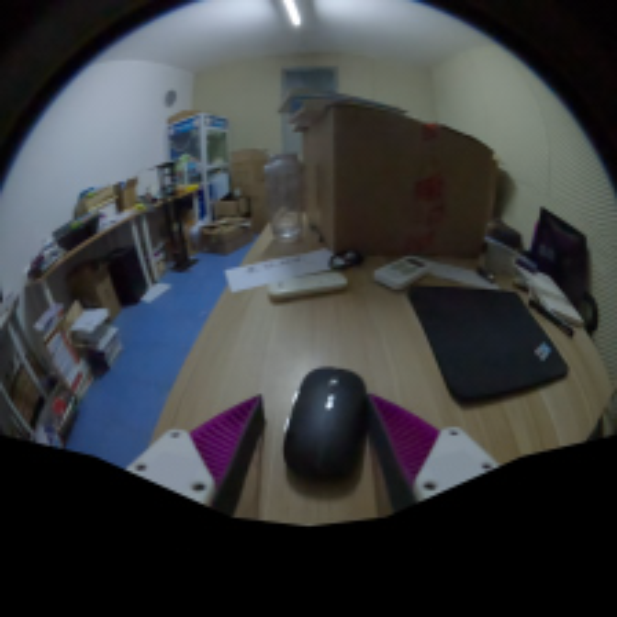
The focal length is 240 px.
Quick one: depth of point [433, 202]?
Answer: About 416 mm from the camera.
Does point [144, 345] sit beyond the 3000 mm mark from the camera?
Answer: nope
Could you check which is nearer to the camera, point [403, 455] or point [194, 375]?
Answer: Point [403, 455] is closer to the camera.
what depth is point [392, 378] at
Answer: Roughly 219 mm.
